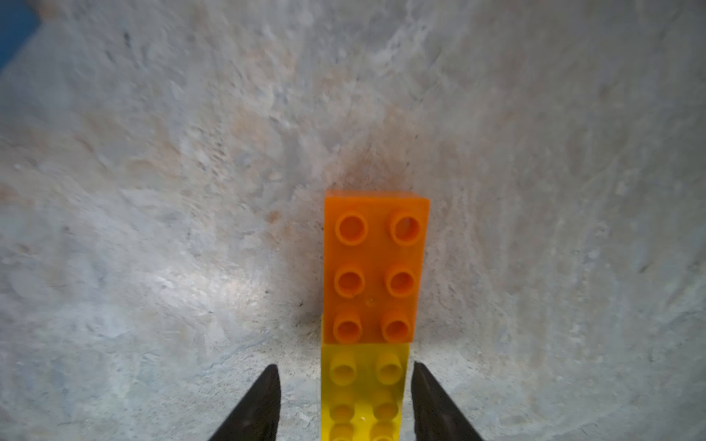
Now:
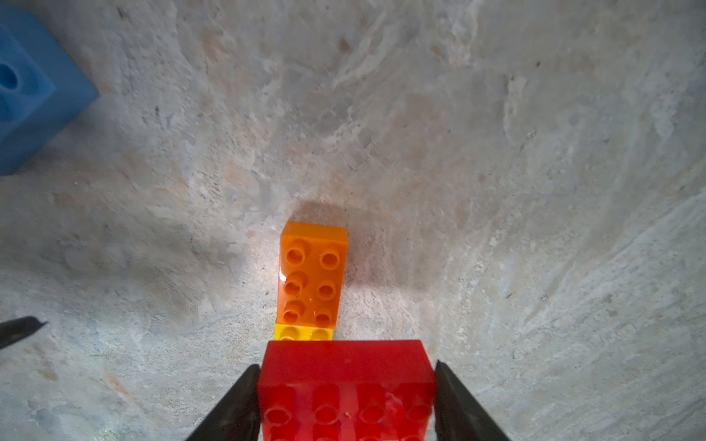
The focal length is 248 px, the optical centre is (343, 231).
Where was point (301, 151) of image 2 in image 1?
[341, 78]
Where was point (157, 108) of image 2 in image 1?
[126, 34]
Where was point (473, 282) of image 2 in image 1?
[593, 254]
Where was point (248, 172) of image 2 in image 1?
[264, 120]
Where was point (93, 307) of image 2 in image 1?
[57, 352]
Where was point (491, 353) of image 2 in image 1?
[620, 357]
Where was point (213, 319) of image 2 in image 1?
[227, 351]
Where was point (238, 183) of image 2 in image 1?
[252, 138]
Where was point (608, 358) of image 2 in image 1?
out of view
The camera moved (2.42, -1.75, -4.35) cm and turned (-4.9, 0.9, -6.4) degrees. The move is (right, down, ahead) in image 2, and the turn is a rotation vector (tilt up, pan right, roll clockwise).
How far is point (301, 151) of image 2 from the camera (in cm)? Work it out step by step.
Match in image 1: (341, 78)
Lens distortion: small, but non-square pixels can throw off triangulation
Depth ≈ 12.2 cm
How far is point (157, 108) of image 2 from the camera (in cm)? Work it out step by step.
Match in image 1: (126, 34)
Lens distortion: small, but non-square pixels can throw off triangulation
Depth ≈ 11.3 cm
